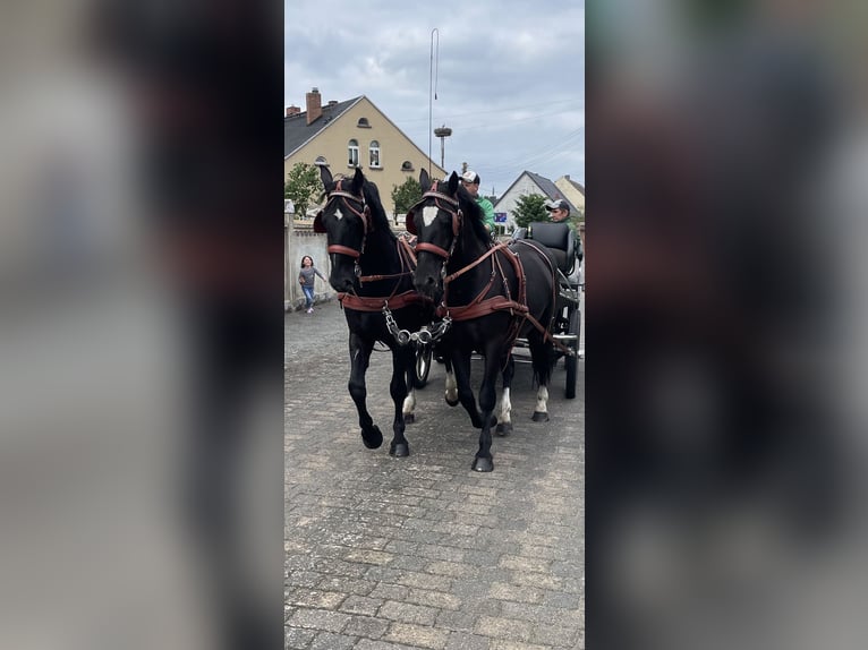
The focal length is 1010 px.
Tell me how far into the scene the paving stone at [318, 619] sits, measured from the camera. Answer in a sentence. The z-distance from the camera to the paving stone at [318, 619] is 4.94 metres.
